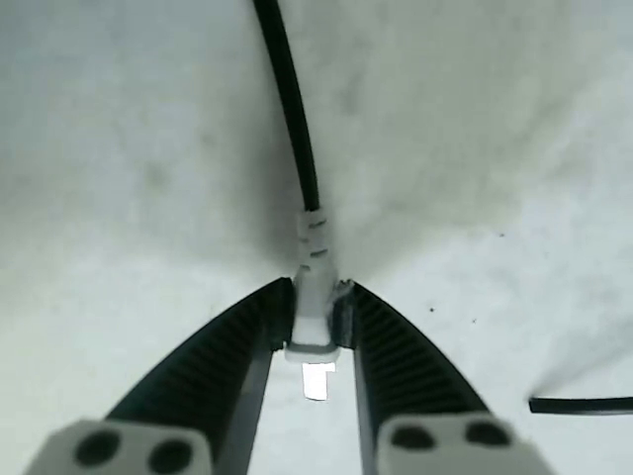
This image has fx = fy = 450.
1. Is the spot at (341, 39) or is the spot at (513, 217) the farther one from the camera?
spot at (513, 217)
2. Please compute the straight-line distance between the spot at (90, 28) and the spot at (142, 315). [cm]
8
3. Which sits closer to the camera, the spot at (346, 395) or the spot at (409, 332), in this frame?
spot at (409, 332)
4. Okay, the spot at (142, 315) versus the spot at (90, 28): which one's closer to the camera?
spot at (90, 28)
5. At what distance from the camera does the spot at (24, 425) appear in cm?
14
